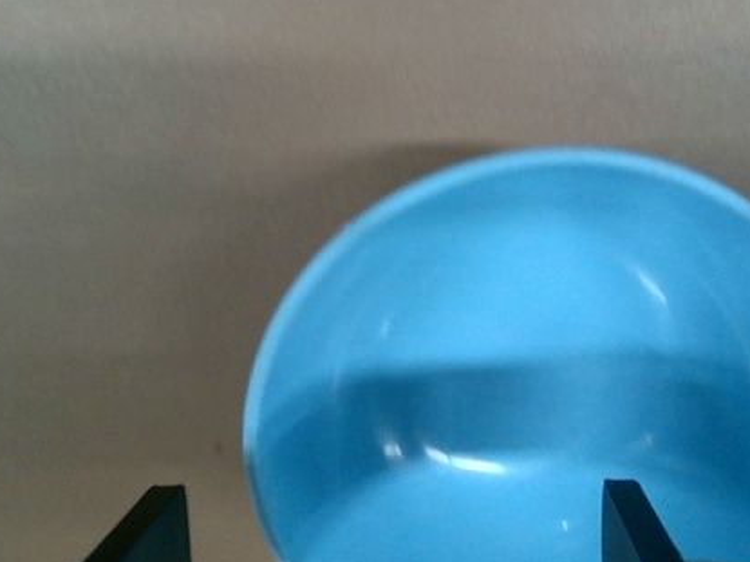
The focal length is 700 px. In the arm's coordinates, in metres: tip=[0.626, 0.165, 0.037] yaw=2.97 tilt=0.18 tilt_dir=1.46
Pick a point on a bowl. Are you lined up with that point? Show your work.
Bowl: at (555, 369)
Spot straight below the gripper: (405, 413)
Gap right in the picture ≈ 0.043 m
Gap up in the picture ≈ 0.012 m
Picture right, in the arm's axes = (cos(yaw), sin(yaw)) = (cos(2.97), sin(2.97)) = (-0.985, 0.171)
Picture up, in the arm's axes = (-sin(yaw), cos(yaw)) = (-0.171, -0.985)
Move = gap right · picture right + gap up · picture up = 0.043 · (-0.985, 0.171) + 0.012 · (-0.171, -0.985) = (-0.044, -0.004) m
Target = tip + move = (0.626, 0.165) + (-0.044, -0.004) = (0.582, 0.161) m
Distance to move = √((-0.044)² + (-0.004)²) = 0.044 m
Lined up (within 0.02 m)? 0.044 ≥ 0.02, so no
